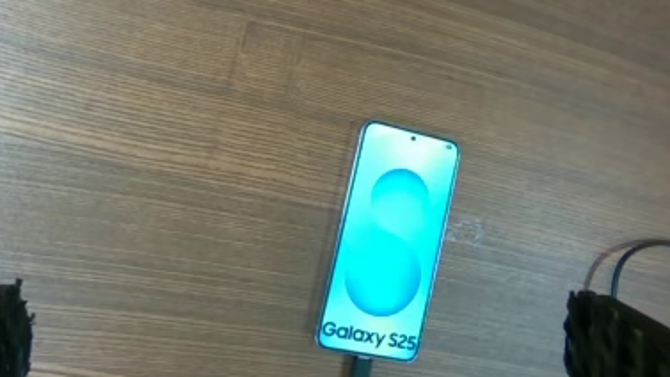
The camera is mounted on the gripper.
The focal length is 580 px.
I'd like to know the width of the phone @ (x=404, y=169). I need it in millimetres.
Maybe 70 millimetres.
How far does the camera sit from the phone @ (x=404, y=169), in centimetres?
Approximately 37.5 centimetres.
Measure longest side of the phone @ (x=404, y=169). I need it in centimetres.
14.5 centimetres.
